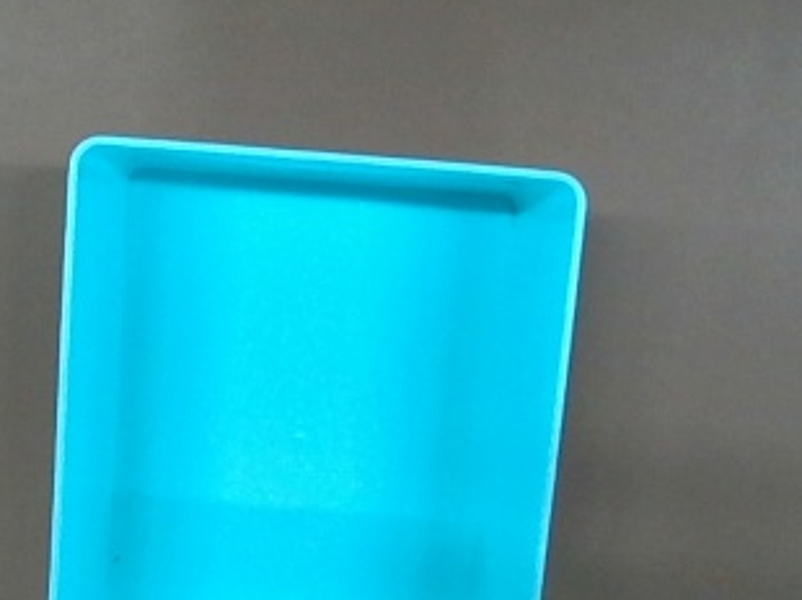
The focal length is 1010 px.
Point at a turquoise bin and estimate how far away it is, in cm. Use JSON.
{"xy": [314, 353], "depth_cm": 57.9}
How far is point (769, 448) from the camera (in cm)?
57.9
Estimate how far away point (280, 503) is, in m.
0.589
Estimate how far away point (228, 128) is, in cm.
56.6
